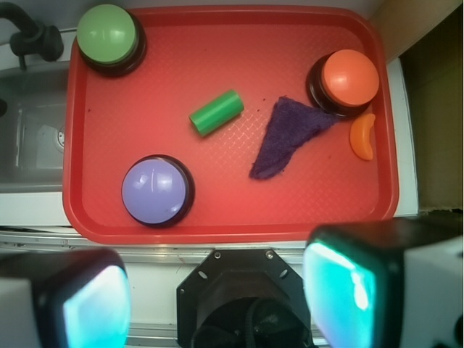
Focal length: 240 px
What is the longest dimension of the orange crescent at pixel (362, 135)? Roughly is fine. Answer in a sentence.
The physical length of the orange crescent at pixel (362, 135) comes to roughly 6 cm.
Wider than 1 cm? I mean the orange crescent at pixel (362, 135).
Yep
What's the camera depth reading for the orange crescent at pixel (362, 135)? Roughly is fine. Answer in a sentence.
The camera is separated from the orange crescent at pixel (362, 135) by 32 cm.
